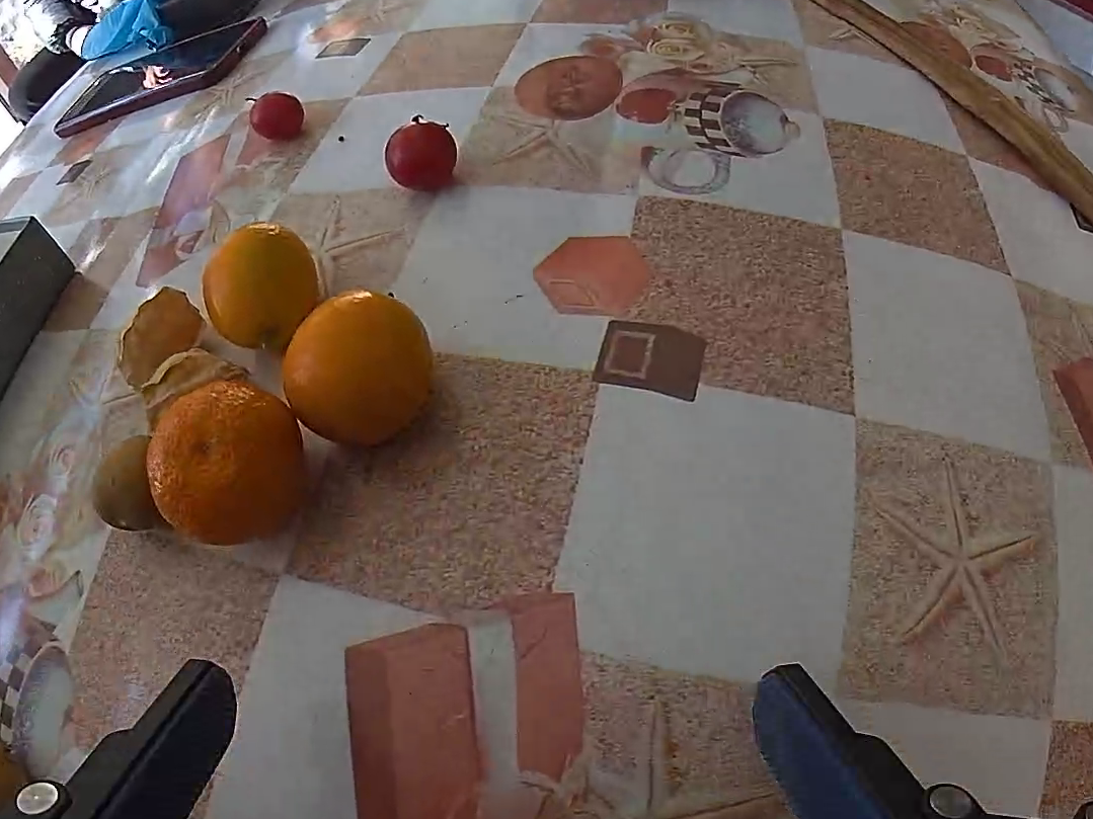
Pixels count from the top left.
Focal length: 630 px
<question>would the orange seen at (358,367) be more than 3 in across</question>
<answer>Nope.</answer>
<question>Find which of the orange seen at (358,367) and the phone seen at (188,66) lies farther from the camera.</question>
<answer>The phone.</answer>
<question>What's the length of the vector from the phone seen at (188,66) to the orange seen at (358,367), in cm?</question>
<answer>31 cm.</answer>
